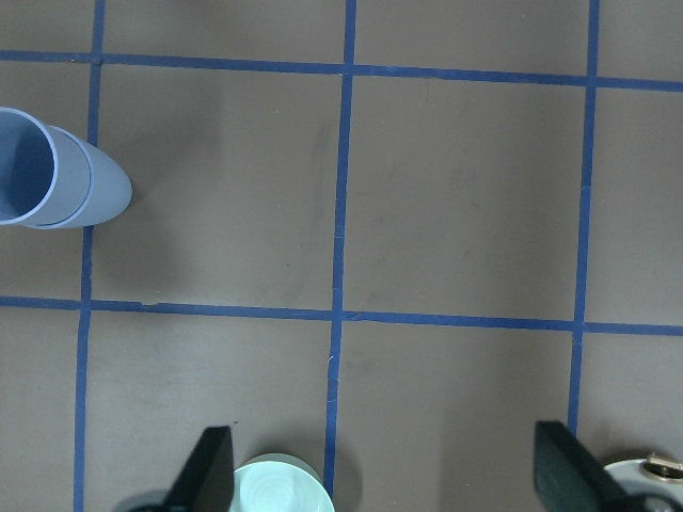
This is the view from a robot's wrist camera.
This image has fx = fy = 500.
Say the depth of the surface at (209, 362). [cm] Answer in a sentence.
I'd estimate 48.2 centimetres.

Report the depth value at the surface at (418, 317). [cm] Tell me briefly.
Close to 48.2 centimetres.

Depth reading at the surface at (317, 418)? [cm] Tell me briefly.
Approximately 48.4 centimetres.

